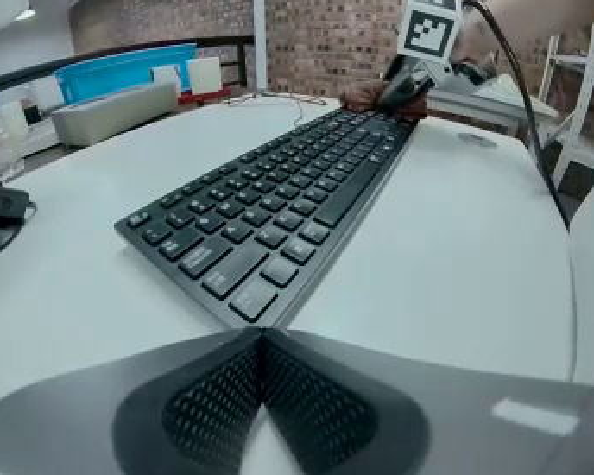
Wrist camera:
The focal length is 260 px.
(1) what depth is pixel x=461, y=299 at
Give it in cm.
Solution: 14.2
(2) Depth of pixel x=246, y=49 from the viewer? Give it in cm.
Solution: 196.2
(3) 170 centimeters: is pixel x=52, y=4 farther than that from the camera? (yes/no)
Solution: Yes
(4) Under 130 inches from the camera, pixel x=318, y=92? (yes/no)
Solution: Yes
